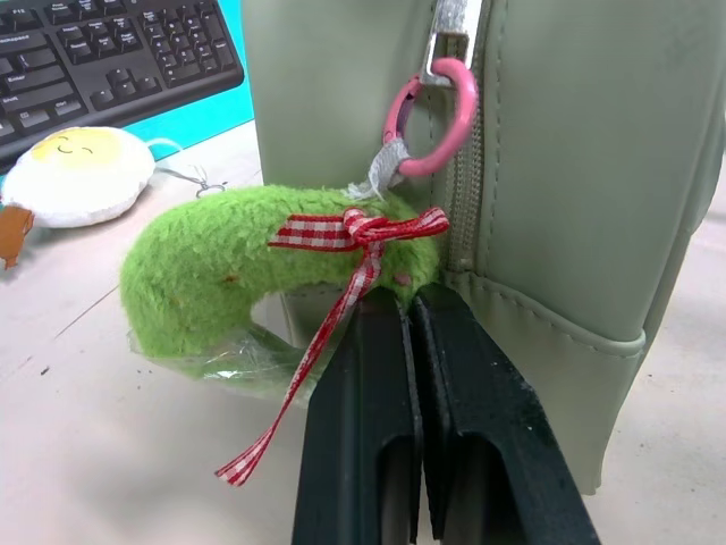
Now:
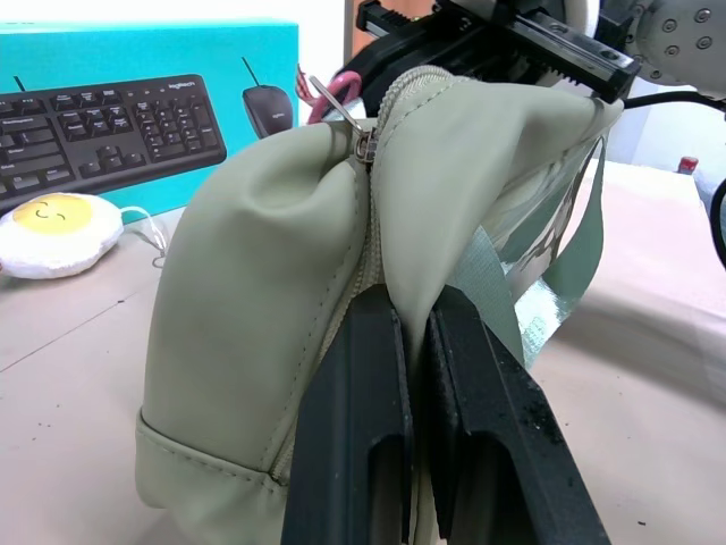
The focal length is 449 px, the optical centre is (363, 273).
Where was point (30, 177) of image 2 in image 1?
[37, 112]
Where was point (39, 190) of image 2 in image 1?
[50, 127]
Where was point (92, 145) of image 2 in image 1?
[101, 69]
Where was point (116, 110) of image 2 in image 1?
[120, 22]
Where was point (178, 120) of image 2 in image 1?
[189, 34]
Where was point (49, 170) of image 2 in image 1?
[57, 102]
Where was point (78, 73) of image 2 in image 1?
out of view
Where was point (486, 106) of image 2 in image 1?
out of view
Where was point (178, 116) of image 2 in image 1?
[189, 28]
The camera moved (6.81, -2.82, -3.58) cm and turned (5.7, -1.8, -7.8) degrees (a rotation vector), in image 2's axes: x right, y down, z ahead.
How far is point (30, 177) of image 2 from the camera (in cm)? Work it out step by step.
Same point in image 1: (37, 112)
Lens distortion: too large to triangulate
Depth by eye ≈ 33.5 cm
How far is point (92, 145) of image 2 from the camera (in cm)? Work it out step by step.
Same point in image 1: (101, 69)
Lens distortion: small
Without the rotation = (101, 69) rotated by (-5.7, 1.8, 7.8) degrees = (155, 93)
Shift in x = 155 − 92 = 63 px
Pixels from centre = 155 − 363 = -208 px
Depth = (focal length × move right − pixels from centre × move ahead) ÷ shift = (449 × 6.81 − (-208) × (-3.58)) ÷ 63 = (3057.69 − 744.64) ÷ 63 = 2313.05 ÷ 63 = 36.7 cm
